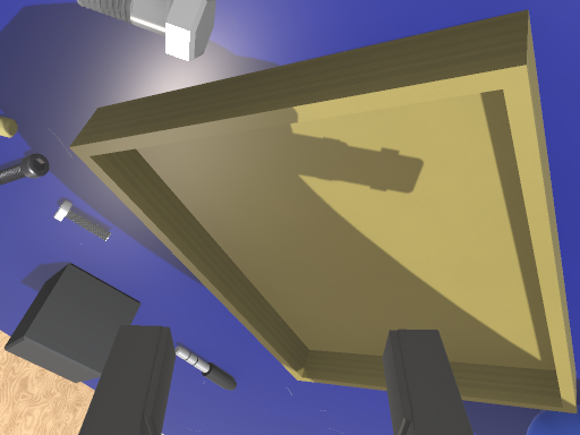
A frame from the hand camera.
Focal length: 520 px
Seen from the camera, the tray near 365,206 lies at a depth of 17.5 cm.
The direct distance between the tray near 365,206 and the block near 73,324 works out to 19.0 cm.
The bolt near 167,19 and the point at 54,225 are 17.4 cm apart.
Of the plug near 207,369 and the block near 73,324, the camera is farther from the plug.
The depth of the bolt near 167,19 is 12.1 cm.
